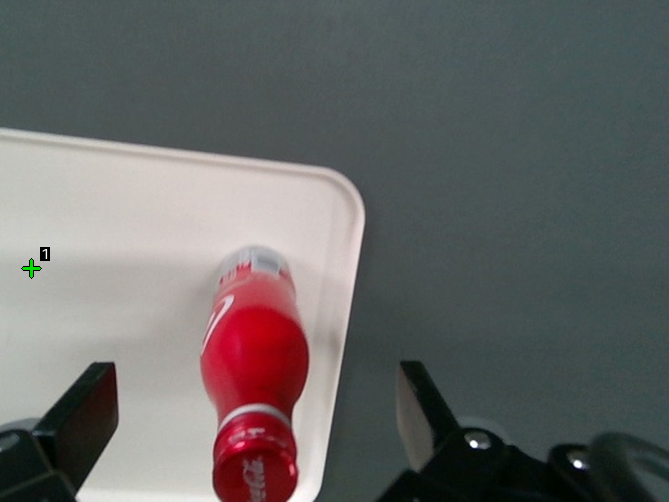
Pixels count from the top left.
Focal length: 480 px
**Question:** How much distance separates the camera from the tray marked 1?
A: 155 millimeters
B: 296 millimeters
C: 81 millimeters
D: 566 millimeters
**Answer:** B

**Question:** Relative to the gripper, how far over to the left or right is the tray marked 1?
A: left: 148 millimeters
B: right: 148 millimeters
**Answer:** A

